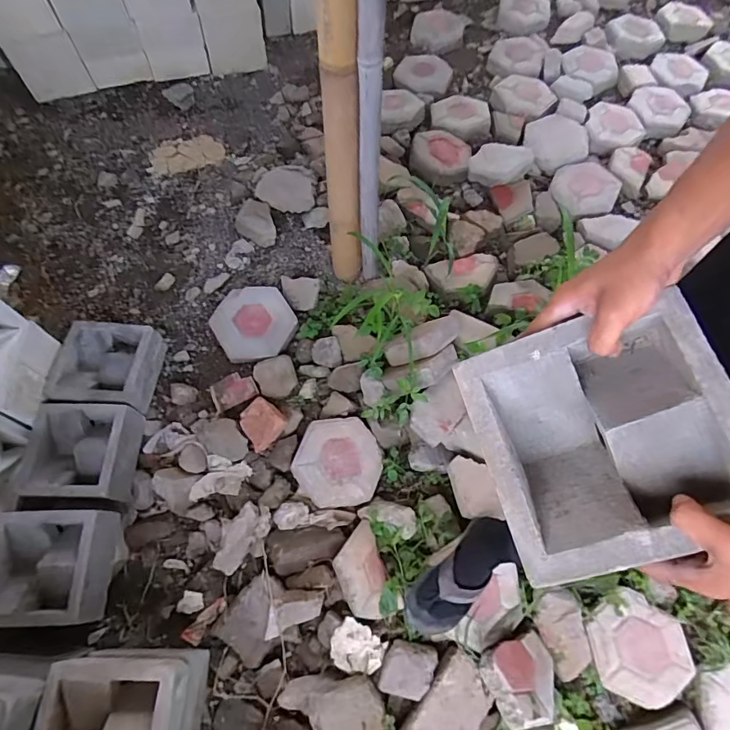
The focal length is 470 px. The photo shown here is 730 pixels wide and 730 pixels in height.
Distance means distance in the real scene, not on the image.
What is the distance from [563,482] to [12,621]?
0.988 meters

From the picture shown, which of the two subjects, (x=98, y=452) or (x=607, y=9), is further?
(x=607, y=9)

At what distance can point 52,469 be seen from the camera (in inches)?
39.13

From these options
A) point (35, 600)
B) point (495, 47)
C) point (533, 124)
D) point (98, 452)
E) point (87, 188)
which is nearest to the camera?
point (35, 600)

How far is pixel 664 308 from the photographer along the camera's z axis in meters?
0.392

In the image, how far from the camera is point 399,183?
1.410m

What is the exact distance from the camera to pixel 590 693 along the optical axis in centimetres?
92.4

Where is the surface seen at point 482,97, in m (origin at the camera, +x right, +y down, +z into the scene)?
(0.423, -0.965, 1.685)

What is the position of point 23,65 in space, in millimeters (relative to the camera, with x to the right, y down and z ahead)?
(-1043, -913, 1418)

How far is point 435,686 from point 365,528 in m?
0.319

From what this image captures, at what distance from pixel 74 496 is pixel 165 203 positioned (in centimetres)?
86.5

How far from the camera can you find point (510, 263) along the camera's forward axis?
1333mm

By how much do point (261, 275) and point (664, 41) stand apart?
1.932 m

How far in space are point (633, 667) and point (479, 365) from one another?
0.906m

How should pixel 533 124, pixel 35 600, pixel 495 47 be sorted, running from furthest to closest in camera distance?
pixel 495 47 → pixel 533 124 → pixel 35 600

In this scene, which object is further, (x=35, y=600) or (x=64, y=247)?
(x=64, y=247)

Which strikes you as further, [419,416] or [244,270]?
[244,270]

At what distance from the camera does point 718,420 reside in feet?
1.189

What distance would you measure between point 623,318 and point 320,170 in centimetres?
128.0

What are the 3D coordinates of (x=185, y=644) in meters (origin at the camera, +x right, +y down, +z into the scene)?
(-0.360, 0.560, 0.932)

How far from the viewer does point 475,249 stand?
1391 mm

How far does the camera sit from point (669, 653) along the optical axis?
3.121 feet

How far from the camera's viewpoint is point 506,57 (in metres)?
1.795
